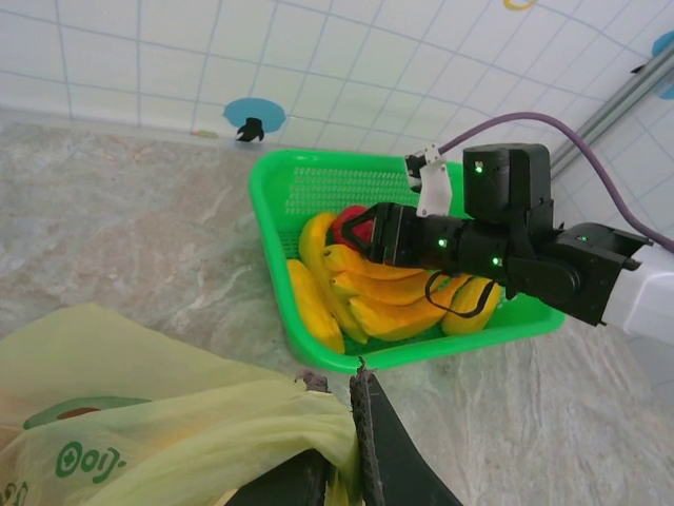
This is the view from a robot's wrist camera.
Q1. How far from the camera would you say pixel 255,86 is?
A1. 56.2 centimeters

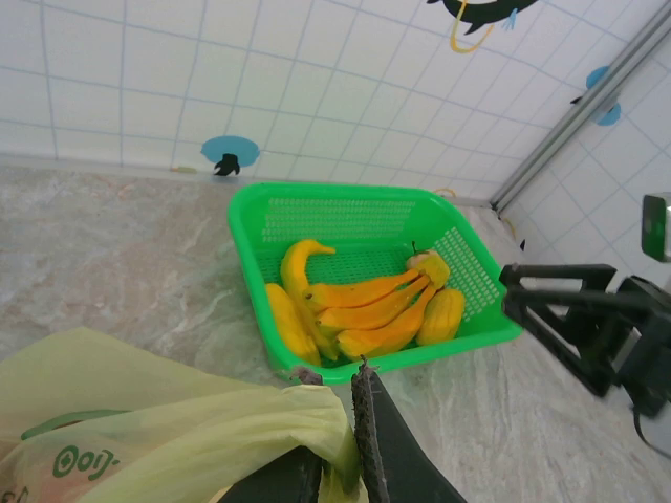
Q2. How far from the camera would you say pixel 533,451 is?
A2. 53.3 centimeters

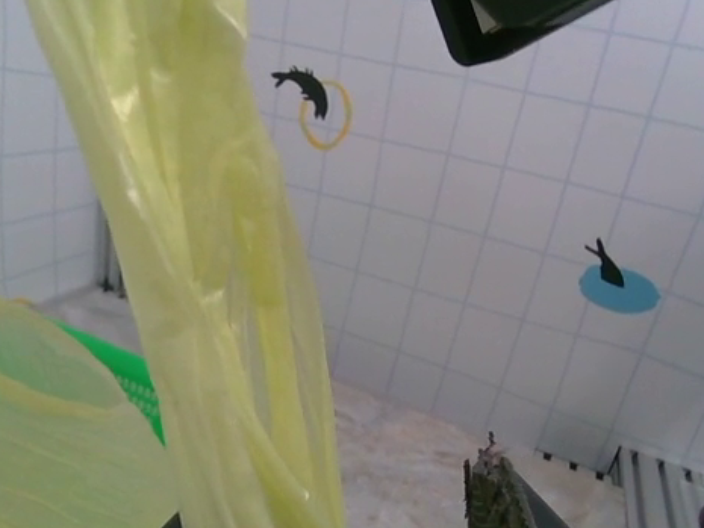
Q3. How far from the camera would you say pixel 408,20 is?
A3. 66.3 centimeters

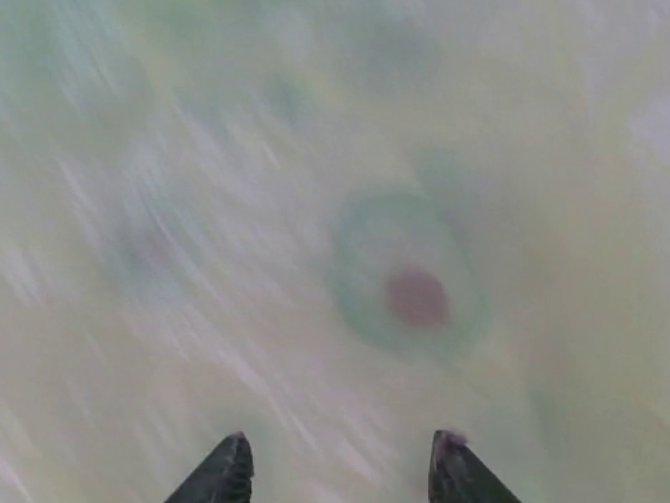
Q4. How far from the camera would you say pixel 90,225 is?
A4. 27.6 centimeters

